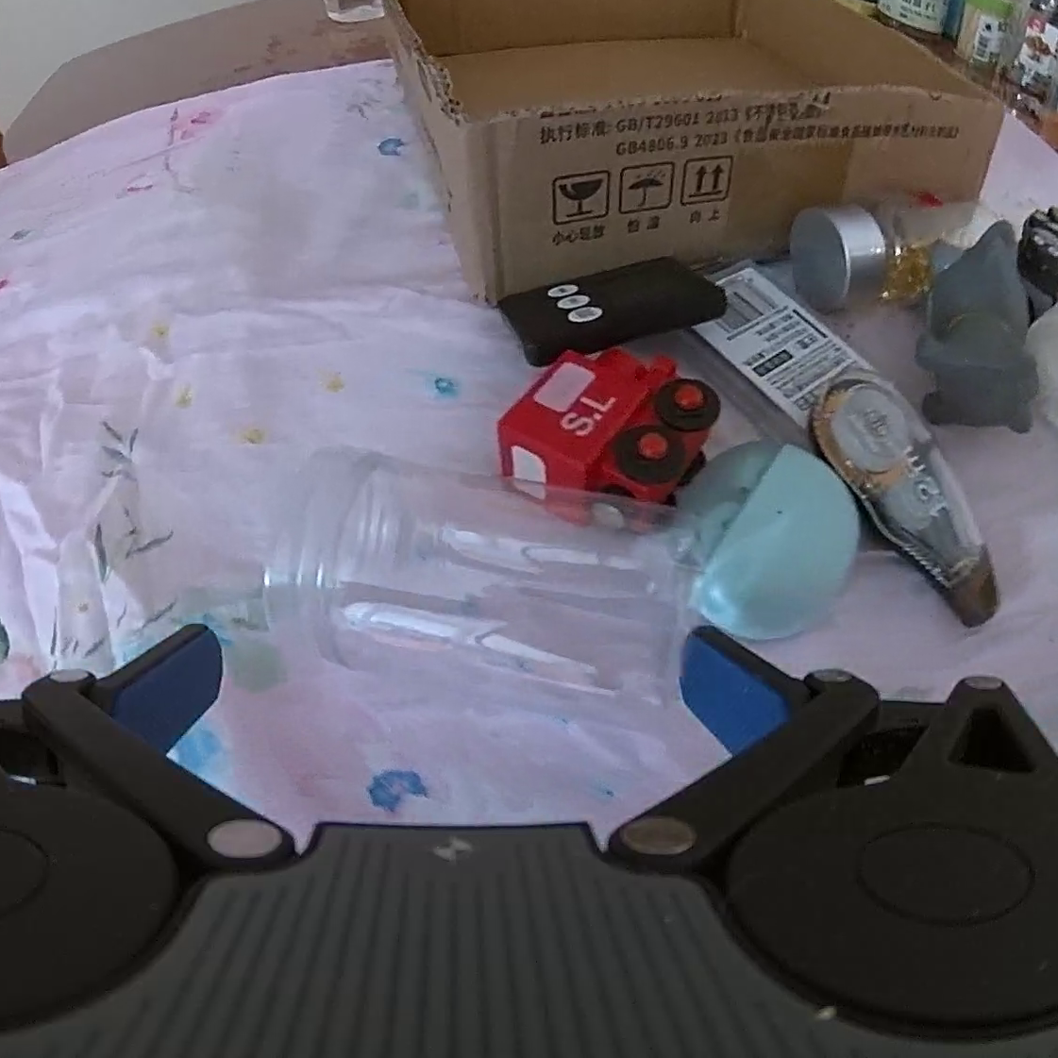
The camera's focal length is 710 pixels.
Question: Which way would you flick the black remote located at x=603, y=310, right or left from the camera's view, to shrink its gap to the grey rubber toy?
Answer: right

Question: If a robot mixed up left and right and fetched what it thought was the right one of the red toy train and the grey rubber toy in this image, which would it bring, the red toy train or the grey rubber toy?
Answer: the red toy train

